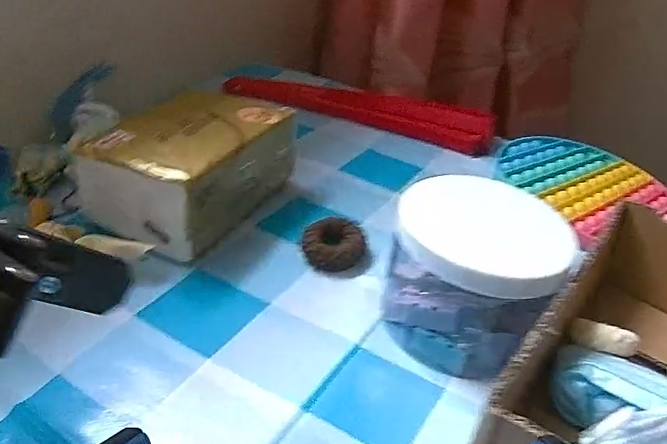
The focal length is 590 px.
**Question:** Which side of the brown hair scrunchie, right or left from the camera's view, is farther from the white-lidded jar for a hand to reach in? Return JSON.
**Answer:** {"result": "left"}

**Question:** Which would less easily pass through a narrow gap, the brown hair scrunchie or the cardboard box at (x=177, y=173)? Return JSON.
**Answer:** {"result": "the cardboard box"}

**Question:** Placing cropped thumbnails of the brown hair scrunchie and the white-lidded jar side by side in their original left-to-right order, which would be at the left end, the white-lidded jar or the brown hair scrunchie? Return JSON.
**Answer:** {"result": "the brown hair scrunchie"}

**Question:** At the same range, which of the brown hair scrunchie or the cardboard box at (x=177, y=173) would return more points to a depth camera? Return JSON.
**Answer:** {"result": "the cardboard box"}

